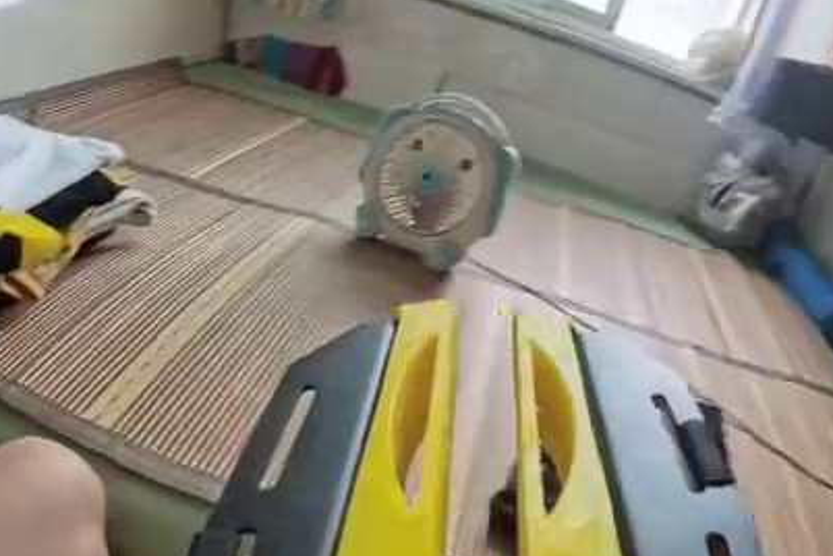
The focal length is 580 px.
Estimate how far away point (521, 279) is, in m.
1.334
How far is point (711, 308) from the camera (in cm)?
155.8
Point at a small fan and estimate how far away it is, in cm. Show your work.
Pixel: (438, 173)
Edges: (406, 248), (470, 99)
Size in pixels = √((470 - 406)² + (248 - 99)²) = 162 px
True size ≈ 34.5 cm
Distance from the camera = focal length × true size / size in pixels = 580 × 34.5 / 162 = 123.5 cm
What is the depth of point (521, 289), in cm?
129.2
